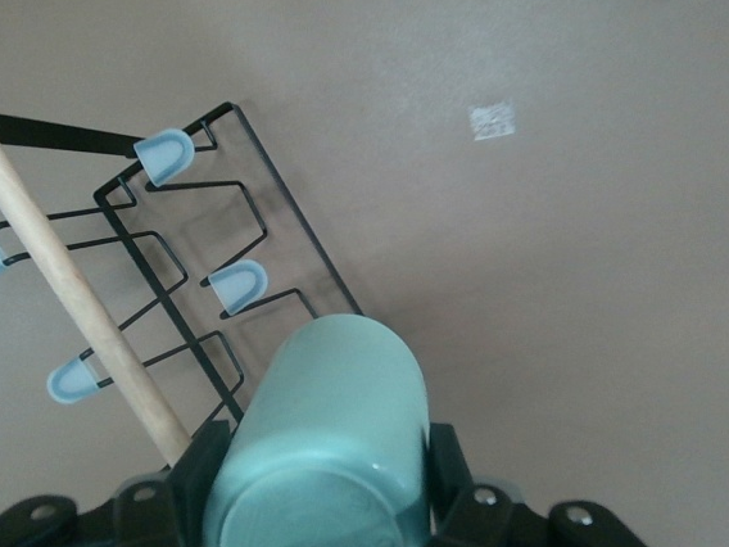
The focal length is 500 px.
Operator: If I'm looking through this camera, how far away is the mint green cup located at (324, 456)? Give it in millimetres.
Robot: About 114 mm from the camera.
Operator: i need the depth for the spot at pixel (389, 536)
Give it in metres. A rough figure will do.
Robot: About 0.11 m.
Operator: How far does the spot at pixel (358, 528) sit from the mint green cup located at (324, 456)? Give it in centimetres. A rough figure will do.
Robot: Best guess: 2 cm.
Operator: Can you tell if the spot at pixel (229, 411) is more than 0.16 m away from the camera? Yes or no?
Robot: Yes.
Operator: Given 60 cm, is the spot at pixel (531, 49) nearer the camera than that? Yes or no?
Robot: Yes.
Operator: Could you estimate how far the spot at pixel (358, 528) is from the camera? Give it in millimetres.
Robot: I'd estimate 114 mm.
